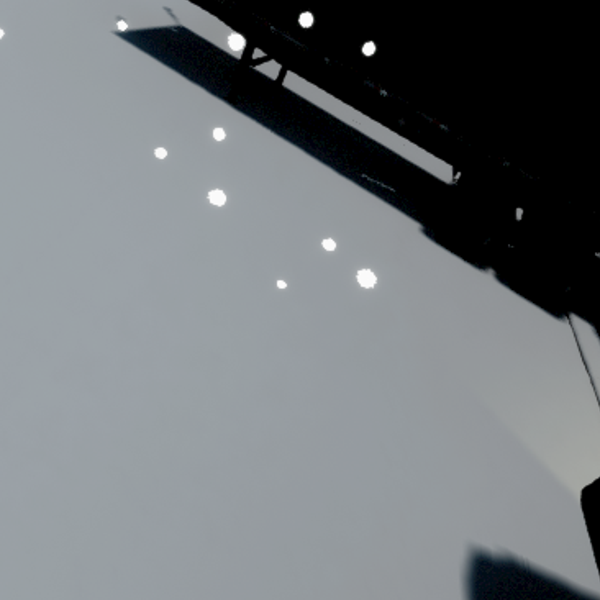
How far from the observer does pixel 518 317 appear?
7.61 metres

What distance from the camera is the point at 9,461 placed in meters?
3.36

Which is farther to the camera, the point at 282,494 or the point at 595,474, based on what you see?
the point at 595,474

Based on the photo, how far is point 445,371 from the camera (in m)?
6.06

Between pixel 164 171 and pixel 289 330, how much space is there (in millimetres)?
2797

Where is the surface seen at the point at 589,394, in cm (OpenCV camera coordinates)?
(352, 113, 694)

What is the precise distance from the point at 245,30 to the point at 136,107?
2.50 m

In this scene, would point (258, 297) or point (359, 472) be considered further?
point (258, 297)

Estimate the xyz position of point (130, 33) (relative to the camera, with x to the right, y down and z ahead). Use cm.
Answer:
(-319, -501, 933)

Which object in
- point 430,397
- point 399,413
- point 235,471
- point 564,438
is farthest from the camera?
point 564,438

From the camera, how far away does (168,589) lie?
10.8 feet

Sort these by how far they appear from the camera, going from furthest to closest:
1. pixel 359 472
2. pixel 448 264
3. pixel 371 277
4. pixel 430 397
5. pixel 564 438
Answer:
pixel 448 264
pixel 564 438
pixel 430 397
pixel 359 472
pixel 371 277

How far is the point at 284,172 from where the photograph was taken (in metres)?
7.85

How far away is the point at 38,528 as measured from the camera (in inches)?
125

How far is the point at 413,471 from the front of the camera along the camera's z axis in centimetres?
484

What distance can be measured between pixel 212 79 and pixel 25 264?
613 centimetres

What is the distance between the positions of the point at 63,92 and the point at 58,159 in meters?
1.73

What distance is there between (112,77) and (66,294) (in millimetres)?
4816

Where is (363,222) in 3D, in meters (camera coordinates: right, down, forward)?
(0.90, -1.16, 7.76)

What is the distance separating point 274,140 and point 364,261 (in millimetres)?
2922

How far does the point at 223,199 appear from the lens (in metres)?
4.88

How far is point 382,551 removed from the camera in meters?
4.15

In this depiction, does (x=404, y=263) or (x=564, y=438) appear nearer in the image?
(x=564, y=438)
